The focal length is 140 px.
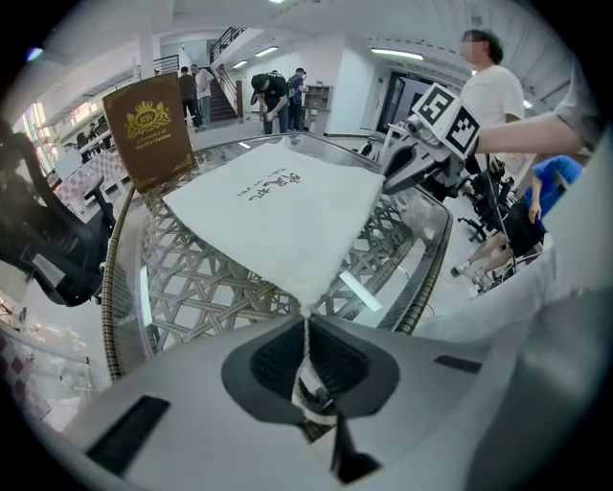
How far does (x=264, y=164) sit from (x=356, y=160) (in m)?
0.288

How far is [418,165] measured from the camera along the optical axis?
0.173 m

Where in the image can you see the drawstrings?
[306,357]

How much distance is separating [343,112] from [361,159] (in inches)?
168.58

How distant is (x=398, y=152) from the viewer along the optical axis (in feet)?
0.666

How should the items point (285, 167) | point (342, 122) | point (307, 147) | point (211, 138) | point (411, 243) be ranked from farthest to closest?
1. point (342, 122)
2. point (211, 138)
3. point (307, 147)
4. point (285, 167)
5. point (411, 243)

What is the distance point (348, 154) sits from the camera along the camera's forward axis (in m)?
0.407

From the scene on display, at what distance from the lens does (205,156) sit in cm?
32.5

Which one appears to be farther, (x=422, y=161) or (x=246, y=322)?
(x=422, y=161)

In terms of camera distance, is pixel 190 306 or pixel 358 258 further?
pixel 358 258

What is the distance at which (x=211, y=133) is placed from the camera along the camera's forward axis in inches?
94.22

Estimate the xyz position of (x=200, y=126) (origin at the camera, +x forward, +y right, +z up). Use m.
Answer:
(2.541, -2.637, 2.981)

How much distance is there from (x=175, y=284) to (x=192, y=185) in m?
0.172

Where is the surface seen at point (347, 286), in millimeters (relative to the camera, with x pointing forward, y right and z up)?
(145, 44, -44)

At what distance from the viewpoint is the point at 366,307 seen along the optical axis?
0.132 metres

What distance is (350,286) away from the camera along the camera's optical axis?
14.5cm

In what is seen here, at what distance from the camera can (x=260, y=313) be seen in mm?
121

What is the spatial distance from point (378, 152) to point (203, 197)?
233.9 cm
